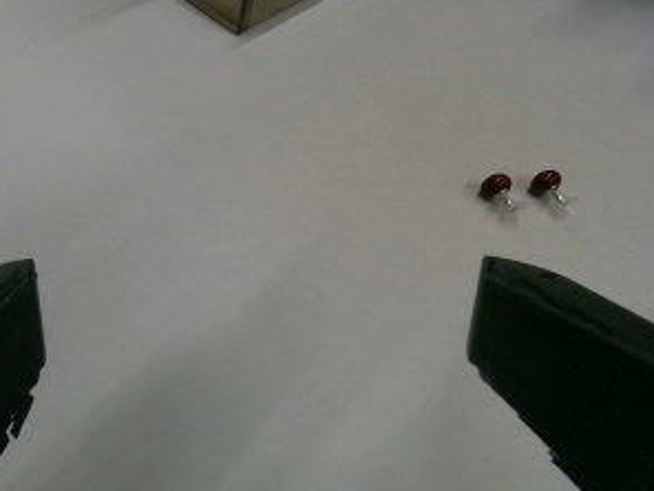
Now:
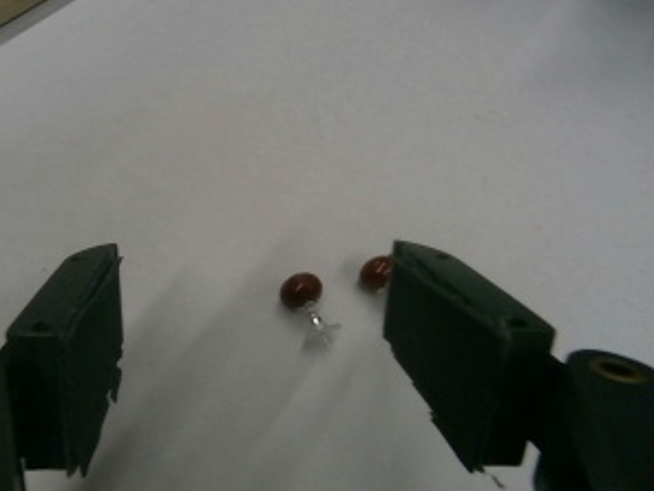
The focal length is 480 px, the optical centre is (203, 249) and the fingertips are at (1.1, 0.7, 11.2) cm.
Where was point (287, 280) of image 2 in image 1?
[488, 177]
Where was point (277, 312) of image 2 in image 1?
[479, 198]
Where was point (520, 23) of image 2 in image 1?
[621, 48]
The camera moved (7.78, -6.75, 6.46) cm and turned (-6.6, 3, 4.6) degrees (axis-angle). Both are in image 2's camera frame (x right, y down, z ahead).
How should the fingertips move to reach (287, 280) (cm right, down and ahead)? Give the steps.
Match in image 1: (488, 177)
Lens distortion: small
Without the rotation = (488, 177) rotated by (6.6, -3, -4.6) degrees = (453, 100)
Parallax in y = 100 - 280 = -180 px
Pixels from centre = 100 - 249 = -149 px
Depth = (focal length × move down - pixels from centre × move ahead) / parallax = (480 × (-6.75) - (-149) × 6.46) / (-180) = (-3240 - (-962.54)) / (-180) = -2277.46 / (-180) = 12.7 cm
Right of the camera = (x - centre x) × depth / focal length = (287 - 203) × 12.7 / 480 = 2.2 cm
Down from the camera = (y - centre y) × depth / focal length = (280 - 249) × 12.7 / 480 = 0.8 cm
From the fingertips = (right, down, depth) - fingertips = (2.2, 0.8, 12.7) - (1.1, 0.7, 11.2) = (1.1, 0.1, 1.5) cm
Would closing now pinch that exact spot? maybe
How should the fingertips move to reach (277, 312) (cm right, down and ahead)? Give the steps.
Match in image 1: (479, 198)
Lens distortion: small
Without the rotation = (479, 198) rotated by (6.6, -3, -4.6) degrees = (445, 122)
Parallax in y = 122 - 312 = -190 px
Pixels from centre = 122 - 249 = -127 px
Depth = (focal length × move down - pixels from centre × move ahead) / parallax = (480 × (-6.75) - (-127) × 6.46) / (-190) = (-3240 - (-820.42)) / (-190) = -2419.58 / (-190) = 12.7 cm
Right of the camera = (x - centre x) × depth / focal length = (277 - 203) × 12.7 / 480 = 2.0 cm
Down from the camera = (y - centre y) × depth / focal length = (312 - 249) × 12.7 / 480 = 1.7 cm
From the fingertips = (right, down, depth) - fingertips = (2.0, 1.7, 12.7) - (1.1, 0.7, 11.2) = (0.9, 1.0, 1.5) cm
Would closing now pinch that exact spot? maybe
